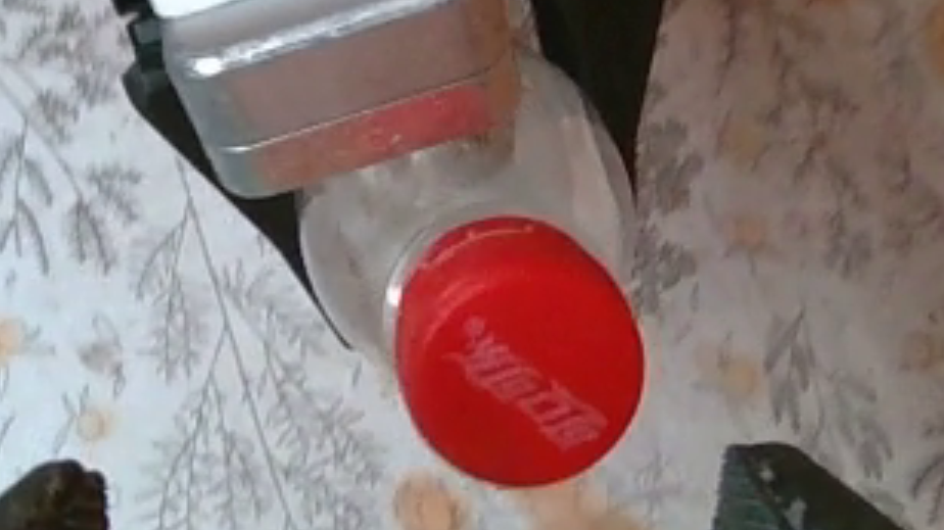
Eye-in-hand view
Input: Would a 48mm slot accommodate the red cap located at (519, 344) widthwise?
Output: Yep.
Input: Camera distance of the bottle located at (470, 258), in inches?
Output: About 5.7in.
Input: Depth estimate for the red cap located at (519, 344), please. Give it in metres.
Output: About 0.140m.
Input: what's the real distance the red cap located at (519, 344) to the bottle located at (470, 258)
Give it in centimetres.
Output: About 1.2cm.
